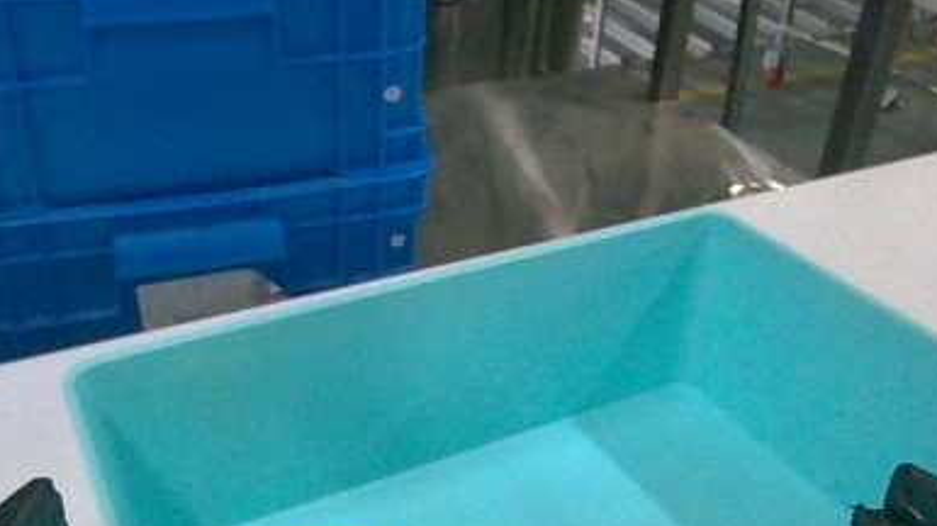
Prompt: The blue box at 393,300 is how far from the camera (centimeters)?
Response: 42.5 cm

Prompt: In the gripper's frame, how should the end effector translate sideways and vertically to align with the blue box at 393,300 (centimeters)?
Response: left: 0.8 cm, then down: 15.4 cm

